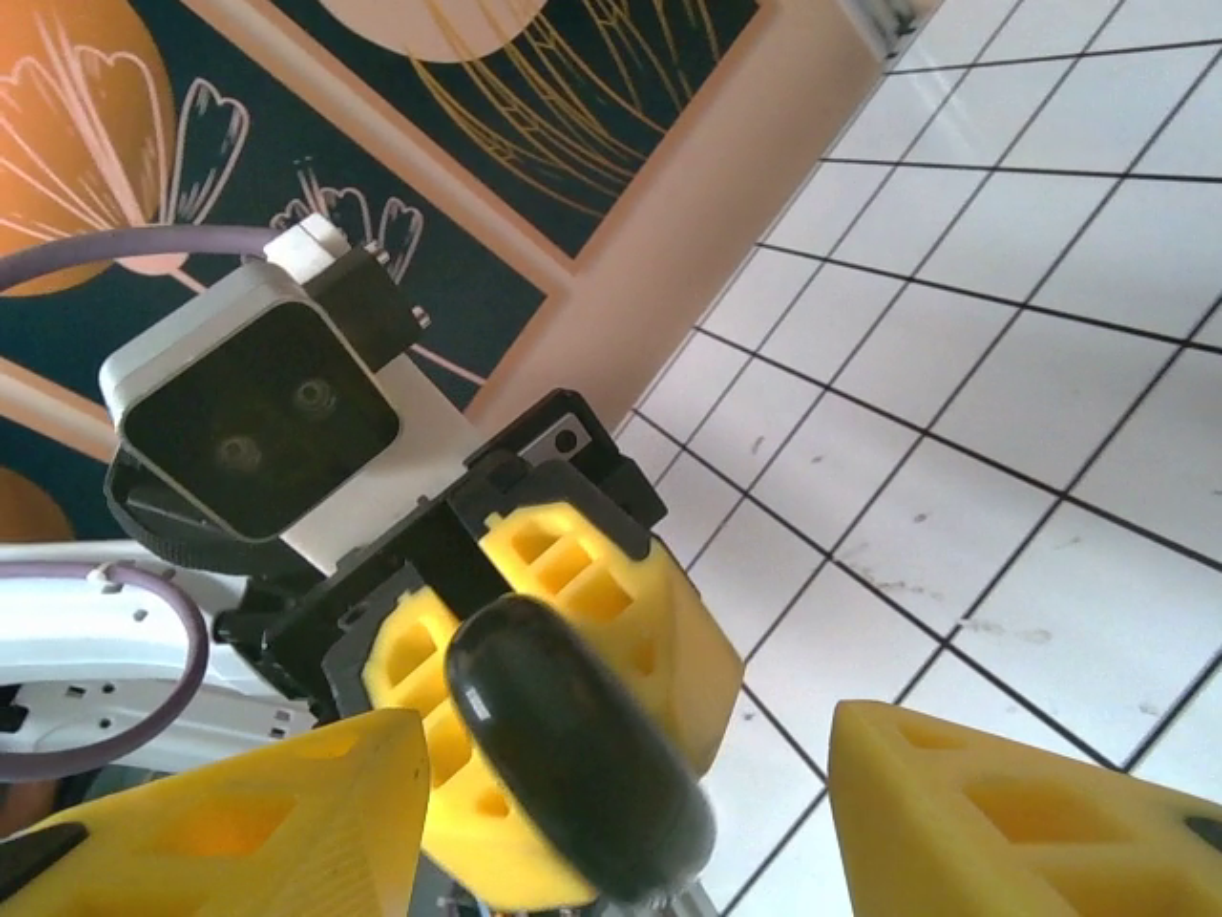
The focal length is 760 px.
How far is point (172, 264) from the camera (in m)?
0.611
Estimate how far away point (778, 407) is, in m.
0.596
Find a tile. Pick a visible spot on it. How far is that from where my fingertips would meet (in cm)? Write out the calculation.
Where the fingertips would meet: pixel (627, 744), depth ≈ 9.3 cm
Tile: pixel (1072, 631), depth ≈ 36.3 cm
Ahead = object depth - fingertip depth = 36.3 - 9.3 = 27.0 cm
Right of the fingertips ≈ 22.2 cm
Down from the fingertips ≈ 4.6 cm
Straight-line distance = sqrt(ahead^2 + right^2 + down^2) = sqrt(27.0^2 + 22.2^2 + 4.6^2) = 35.3 cm
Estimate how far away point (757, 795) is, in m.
0.443
